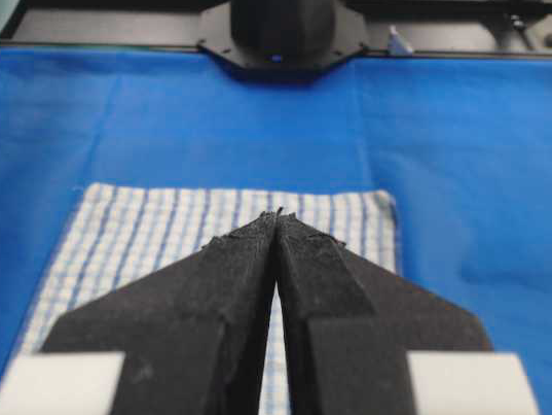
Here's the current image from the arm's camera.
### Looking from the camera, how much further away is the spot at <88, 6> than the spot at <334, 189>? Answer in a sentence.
The offset in depth of the spot at <88, 6> relative to the spot at <334, 189> is 25.7 centimeters.

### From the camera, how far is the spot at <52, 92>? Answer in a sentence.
Judging by eye, the spot at <52, 92> is 64.4 centimeters from the camera.

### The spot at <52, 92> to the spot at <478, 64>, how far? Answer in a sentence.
The vector from the spot at <52, 92> to the spot at <478, 64> has a length of 43.6 centimeters.

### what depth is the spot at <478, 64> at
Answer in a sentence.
The spot at <478, 64> has a depth from the camera of 68.7 centimeters.

